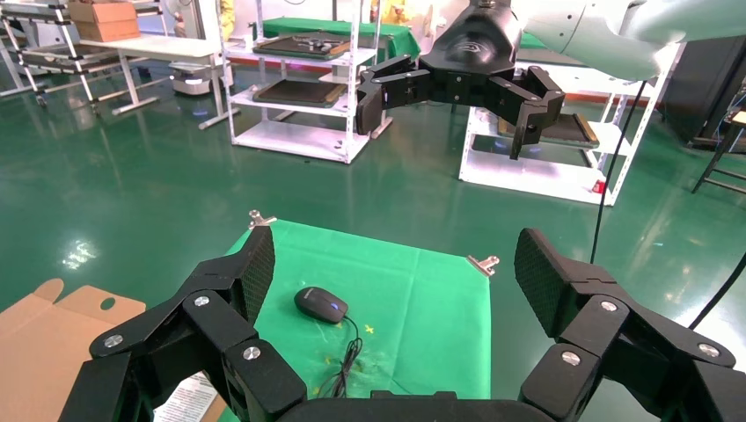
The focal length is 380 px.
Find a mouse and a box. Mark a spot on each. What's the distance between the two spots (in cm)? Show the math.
Mouse: at (317, 302), depth ≈ 69.9 cm
Box: at (50, 330), depth ≈ 67.3 cm
Difference in the image plane ≈ 47.2 cm
Depth difference = 69.9 − 67.3 = 2.6 cm
Straight-line distance = √(difference in the image plane² + depth difference²) = √(47.2² + 2.6²) = 47.3 cm
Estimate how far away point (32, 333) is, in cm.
66.6
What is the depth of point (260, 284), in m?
0.140
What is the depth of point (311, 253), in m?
0.859
